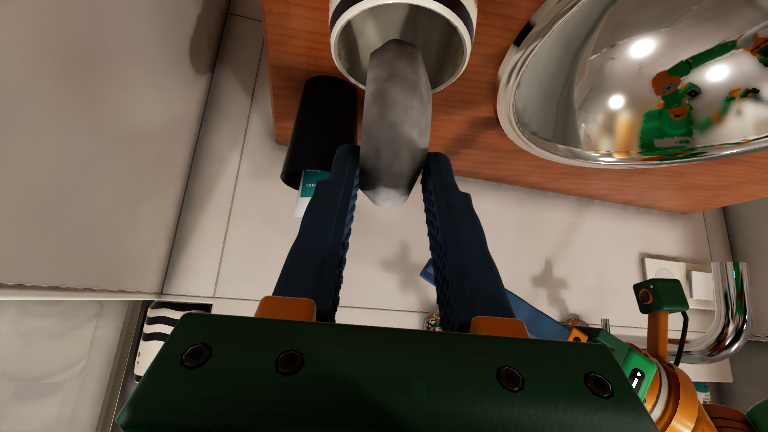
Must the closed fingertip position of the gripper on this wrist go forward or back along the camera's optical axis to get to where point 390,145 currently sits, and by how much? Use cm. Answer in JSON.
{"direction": "back", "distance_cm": 2.8}

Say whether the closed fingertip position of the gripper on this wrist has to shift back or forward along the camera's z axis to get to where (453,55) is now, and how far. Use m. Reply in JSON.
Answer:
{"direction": "forward", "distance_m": 0.027}

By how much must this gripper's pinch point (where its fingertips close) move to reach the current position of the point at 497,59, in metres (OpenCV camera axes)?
(0.098, -0.115, 0.139)

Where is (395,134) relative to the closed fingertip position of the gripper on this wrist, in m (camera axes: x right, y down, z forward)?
(0.001, -0.008, -0.029)

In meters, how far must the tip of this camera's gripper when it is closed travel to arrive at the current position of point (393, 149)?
0.028

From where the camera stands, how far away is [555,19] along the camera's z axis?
0.825ft

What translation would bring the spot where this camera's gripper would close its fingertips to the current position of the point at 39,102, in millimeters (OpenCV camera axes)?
(-208, -42, 35)

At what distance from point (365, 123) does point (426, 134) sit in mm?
28

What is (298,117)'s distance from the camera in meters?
0.338

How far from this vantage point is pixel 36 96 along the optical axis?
0.650ft

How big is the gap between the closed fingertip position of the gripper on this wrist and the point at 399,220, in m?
0.366

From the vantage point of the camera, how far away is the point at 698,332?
629mm

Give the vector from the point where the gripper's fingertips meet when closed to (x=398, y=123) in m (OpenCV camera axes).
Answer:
(0.002, -0.012, -0.029)

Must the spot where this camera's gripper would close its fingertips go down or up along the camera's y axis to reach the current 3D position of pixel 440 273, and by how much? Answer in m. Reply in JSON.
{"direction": "down", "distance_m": 0.043}

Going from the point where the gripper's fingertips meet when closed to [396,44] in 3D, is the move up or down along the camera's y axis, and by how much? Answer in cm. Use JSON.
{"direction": "up", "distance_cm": 5.1}

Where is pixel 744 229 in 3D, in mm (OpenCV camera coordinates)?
(727, 27, 685)

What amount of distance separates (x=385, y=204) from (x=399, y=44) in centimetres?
7.2

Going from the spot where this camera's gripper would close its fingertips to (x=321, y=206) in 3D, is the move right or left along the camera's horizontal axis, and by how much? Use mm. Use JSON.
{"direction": "left", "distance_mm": 25}

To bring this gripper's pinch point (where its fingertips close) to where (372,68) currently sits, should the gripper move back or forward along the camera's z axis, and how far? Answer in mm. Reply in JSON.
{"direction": "back", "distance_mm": 19}
